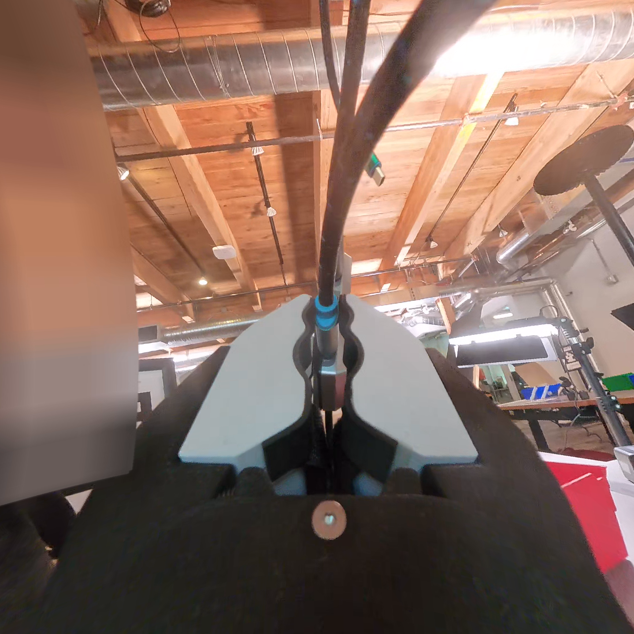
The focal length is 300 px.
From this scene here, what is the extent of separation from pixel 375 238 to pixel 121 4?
3731 millimetres

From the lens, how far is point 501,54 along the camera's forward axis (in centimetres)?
161.0

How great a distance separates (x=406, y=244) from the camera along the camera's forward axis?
428.5 centimetres

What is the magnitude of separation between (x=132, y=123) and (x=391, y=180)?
8.604 ft

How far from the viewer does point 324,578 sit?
0.043 metres

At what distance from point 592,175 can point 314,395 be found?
1983 mm

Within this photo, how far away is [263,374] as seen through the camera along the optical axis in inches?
3.34

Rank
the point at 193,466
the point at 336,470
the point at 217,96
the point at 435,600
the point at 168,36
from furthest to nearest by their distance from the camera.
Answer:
the point at 168,36, the point at 217,96, the point at 336,470, the point at 193,466, the point at 435,600

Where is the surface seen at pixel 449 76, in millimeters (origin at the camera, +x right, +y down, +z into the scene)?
(773, -1388, 1678)

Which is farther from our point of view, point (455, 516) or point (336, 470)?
point (336, 470)

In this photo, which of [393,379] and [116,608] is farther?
[393,379]

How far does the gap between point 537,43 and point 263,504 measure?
2.503 m

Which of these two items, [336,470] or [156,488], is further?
[336,470]

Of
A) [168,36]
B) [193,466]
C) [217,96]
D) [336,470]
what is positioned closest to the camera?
[193,466]

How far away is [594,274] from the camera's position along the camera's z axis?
15.196 feet

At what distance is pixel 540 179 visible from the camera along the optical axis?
4.956 ft

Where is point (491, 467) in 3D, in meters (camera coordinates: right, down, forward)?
(0.037, 0.032, 0.060)

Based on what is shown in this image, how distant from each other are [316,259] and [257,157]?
91.97 inches

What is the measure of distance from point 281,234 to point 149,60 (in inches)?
107.19

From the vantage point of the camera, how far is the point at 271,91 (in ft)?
5.357

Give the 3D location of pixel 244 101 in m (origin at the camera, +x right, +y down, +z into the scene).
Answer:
(-0.576, -1.743, 2.421)

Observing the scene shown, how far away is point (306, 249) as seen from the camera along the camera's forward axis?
4.644m

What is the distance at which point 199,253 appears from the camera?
14.024 feet
